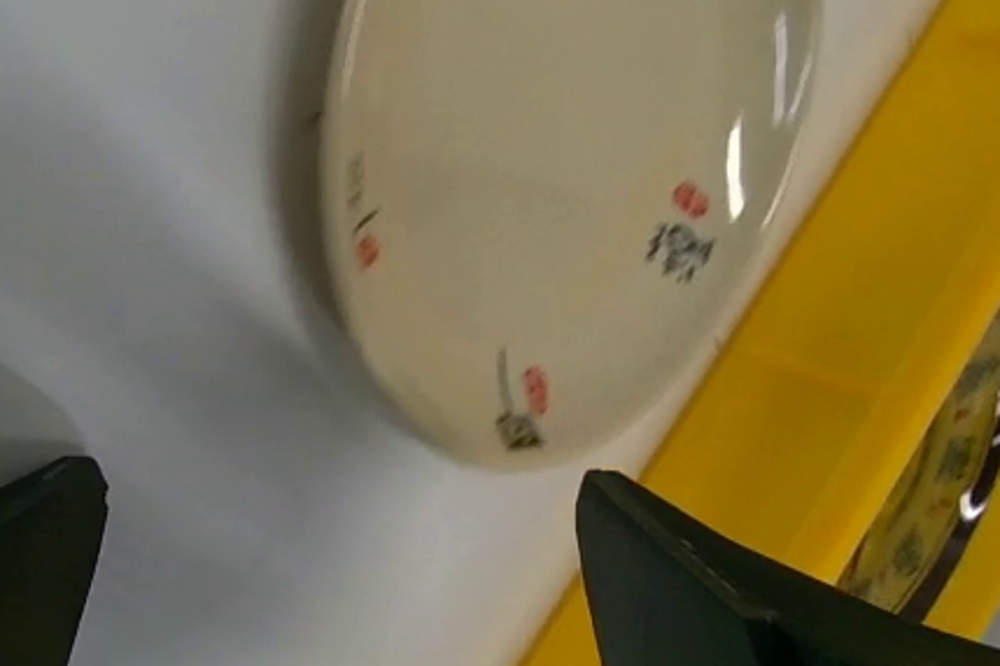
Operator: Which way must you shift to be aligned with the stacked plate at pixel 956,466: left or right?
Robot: right
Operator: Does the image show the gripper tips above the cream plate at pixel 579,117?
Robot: no
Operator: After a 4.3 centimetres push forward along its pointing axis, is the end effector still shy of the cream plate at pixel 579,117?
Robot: yes
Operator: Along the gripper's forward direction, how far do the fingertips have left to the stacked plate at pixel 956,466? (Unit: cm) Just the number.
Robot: 12.5
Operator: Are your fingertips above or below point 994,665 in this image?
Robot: above
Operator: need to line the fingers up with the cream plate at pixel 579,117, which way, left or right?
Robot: right
